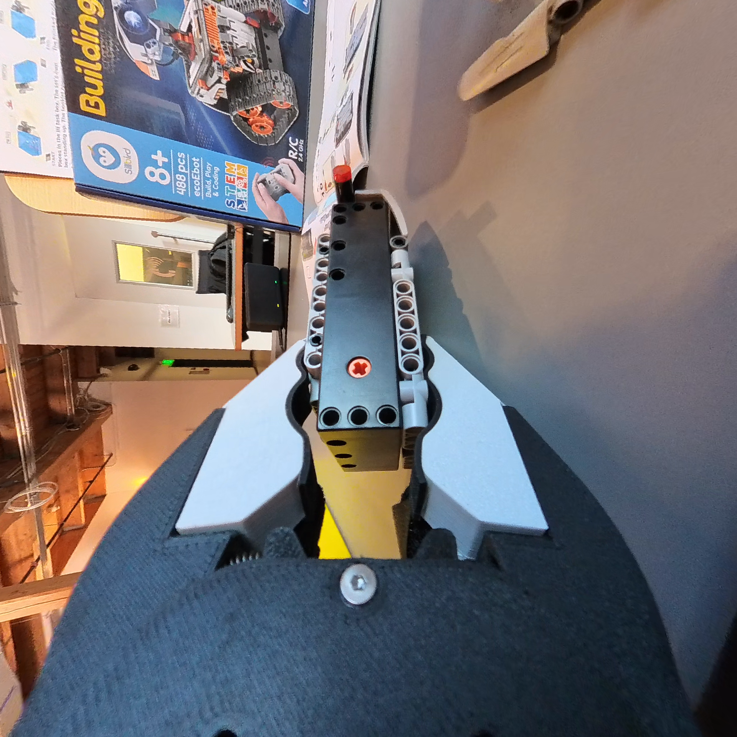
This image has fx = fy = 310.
Point (358, 341) or point (213, 289): which one is farther away from the camera?
Answer:
Point (213, 289).
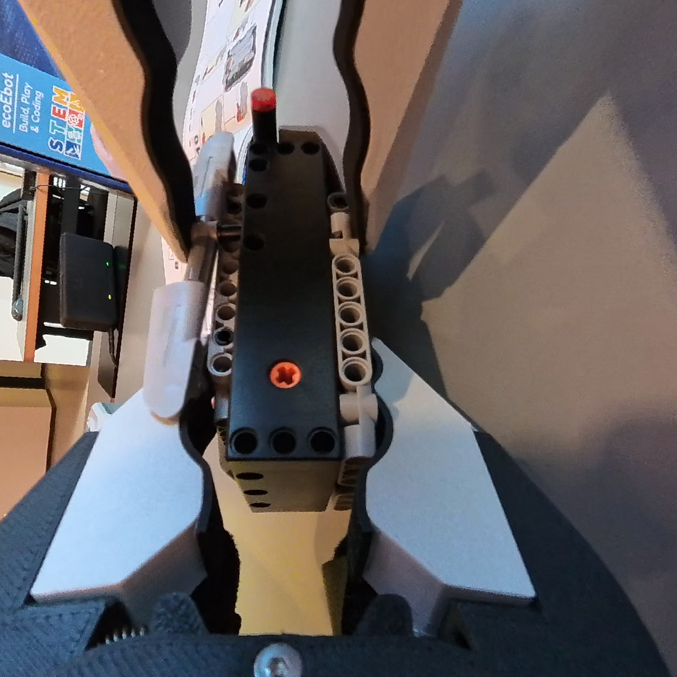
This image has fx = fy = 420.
Point (579, 539) or point (157, 108): which one is farther away from the camera?
Answer:
Point (157, 108).
